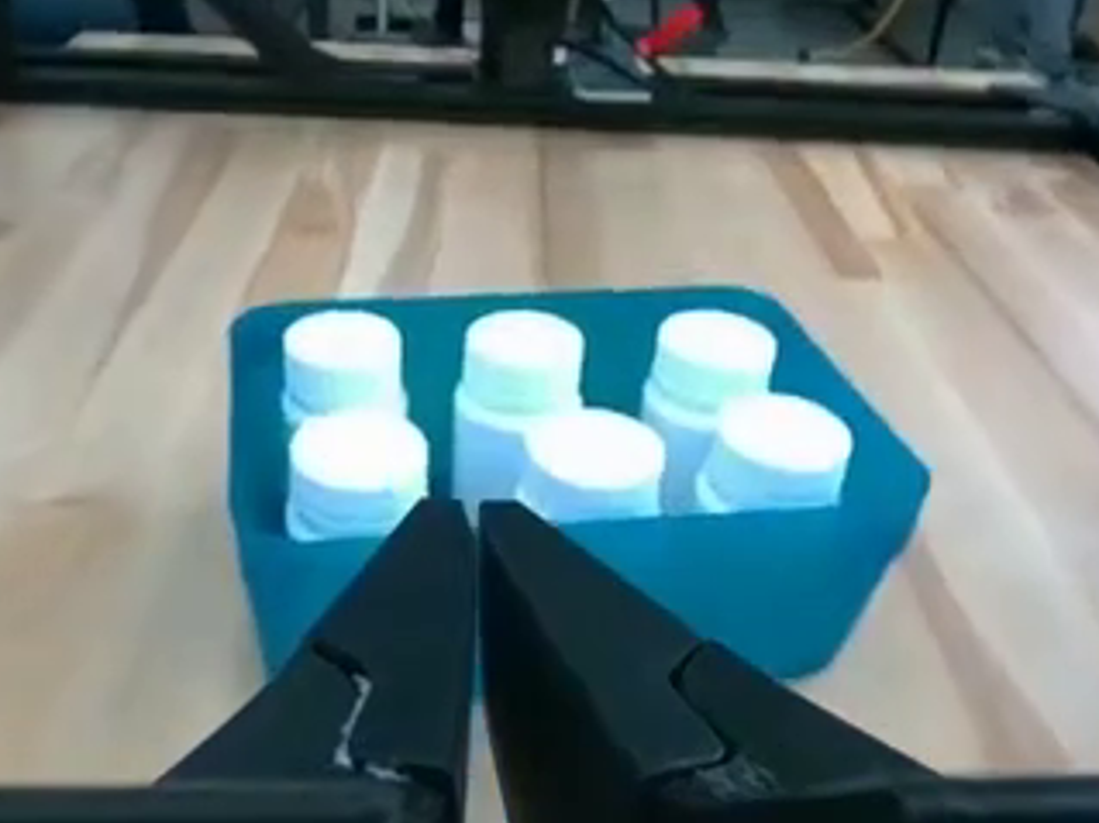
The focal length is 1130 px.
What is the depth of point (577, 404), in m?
0.345
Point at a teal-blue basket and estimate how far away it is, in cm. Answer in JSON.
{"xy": [763, 576], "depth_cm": 29.9}
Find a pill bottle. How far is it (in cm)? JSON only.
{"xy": [594, 456], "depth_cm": 29.5}
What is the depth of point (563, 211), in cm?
62.2
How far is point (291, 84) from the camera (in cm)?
75.4
